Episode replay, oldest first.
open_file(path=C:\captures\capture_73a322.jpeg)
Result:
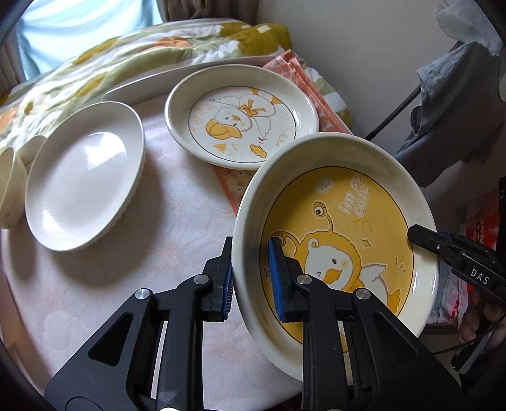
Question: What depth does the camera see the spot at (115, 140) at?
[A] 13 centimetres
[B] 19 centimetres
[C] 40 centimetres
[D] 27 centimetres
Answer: B

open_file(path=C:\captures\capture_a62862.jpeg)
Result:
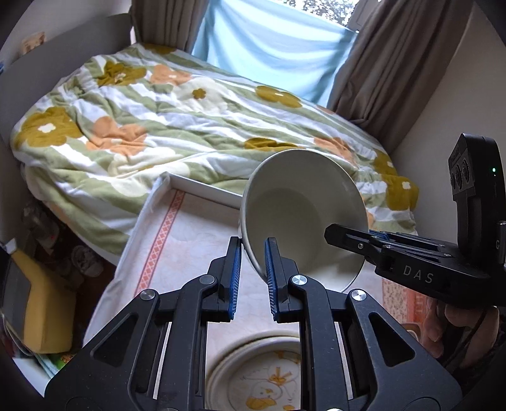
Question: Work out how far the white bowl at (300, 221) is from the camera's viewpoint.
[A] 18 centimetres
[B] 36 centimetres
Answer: A

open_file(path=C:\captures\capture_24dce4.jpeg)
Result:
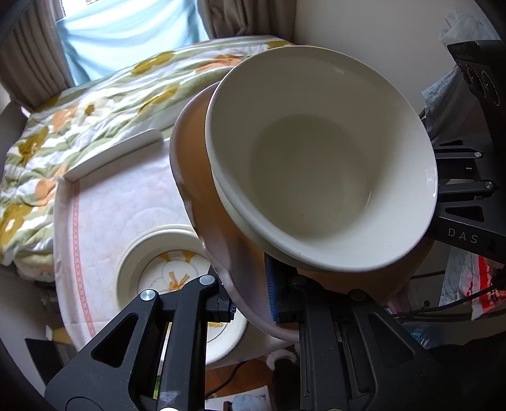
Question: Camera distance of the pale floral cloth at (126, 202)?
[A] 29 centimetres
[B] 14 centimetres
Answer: A

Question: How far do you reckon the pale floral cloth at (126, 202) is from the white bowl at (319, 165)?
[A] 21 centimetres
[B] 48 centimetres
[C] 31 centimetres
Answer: C

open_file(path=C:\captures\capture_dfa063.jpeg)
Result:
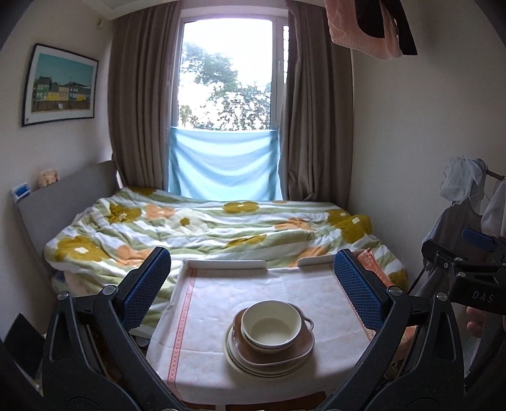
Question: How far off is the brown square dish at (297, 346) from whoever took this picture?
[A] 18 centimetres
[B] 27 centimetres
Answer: B

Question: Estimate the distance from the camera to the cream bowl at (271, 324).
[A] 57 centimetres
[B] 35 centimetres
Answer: B

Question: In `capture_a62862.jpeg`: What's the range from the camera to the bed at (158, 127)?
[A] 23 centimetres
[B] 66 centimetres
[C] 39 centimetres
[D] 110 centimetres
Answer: B

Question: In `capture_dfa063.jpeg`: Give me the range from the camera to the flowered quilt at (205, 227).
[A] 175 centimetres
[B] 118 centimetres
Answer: B

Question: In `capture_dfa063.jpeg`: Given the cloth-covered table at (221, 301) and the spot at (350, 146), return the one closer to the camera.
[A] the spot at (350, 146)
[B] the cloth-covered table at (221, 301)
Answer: B

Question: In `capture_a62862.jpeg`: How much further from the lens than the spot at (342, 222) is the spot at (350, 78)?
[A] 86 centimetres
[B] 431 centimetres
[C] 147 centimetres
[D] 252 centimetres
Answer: A

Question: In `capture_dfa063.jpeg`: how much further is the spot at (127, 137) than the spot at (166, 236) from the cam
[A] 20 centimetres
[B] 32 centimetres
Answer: B

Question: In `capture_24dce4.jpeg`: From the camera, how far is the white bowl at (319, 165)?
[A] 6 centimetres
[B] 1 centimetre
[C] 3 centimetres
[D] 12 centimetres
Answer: D

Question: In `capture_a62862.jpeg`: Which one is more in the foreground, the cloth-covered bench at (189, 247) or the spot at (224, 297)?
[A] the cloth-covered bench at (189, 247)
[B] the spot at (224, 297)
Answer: B

